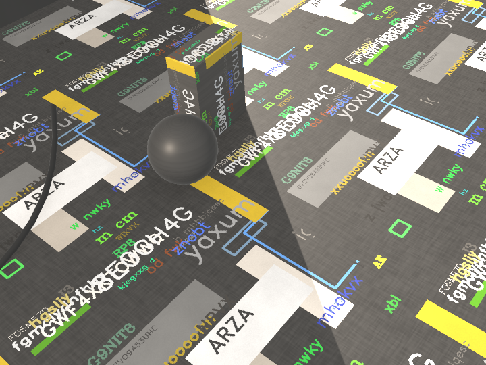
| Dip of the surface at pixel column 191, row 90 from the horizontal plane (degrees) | 90° |
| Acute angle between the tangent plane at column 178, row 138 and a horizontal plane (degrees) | 34° |
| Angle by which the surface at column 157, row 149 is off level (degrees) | 56° |
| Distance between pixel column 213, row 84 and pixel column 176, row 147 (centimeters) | 7 cm |
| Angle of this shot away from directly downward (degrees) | 45° |
